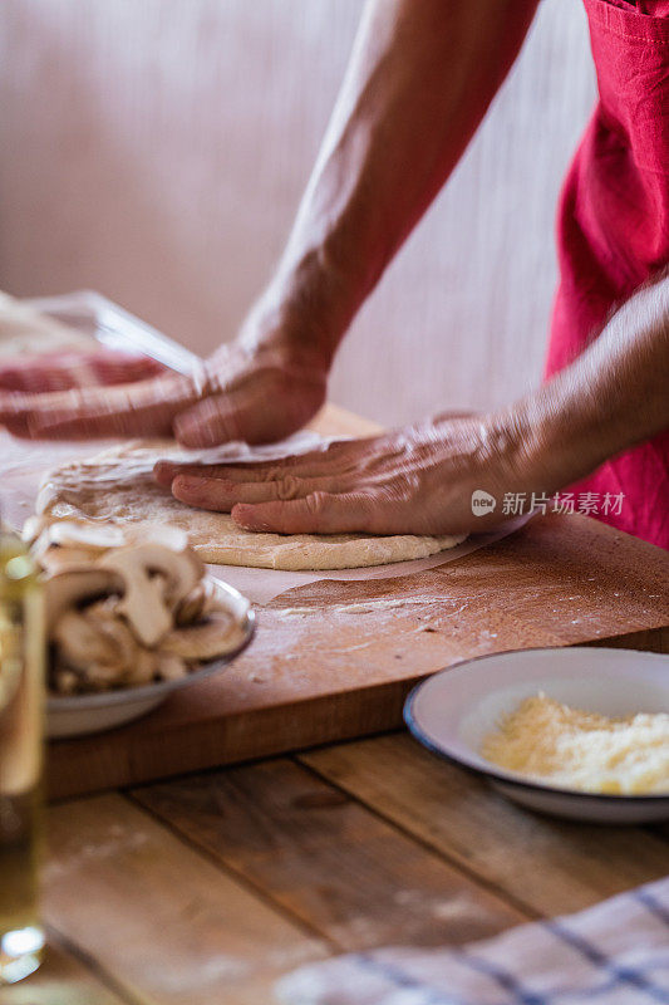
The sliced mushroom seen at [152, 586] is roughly 1.7 in across.
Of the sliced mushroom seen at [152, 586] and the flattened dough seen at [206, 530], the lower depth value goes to the sliced mushroom.
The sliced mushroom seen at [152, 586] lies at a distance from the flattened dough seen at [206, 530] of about 14.5 in.
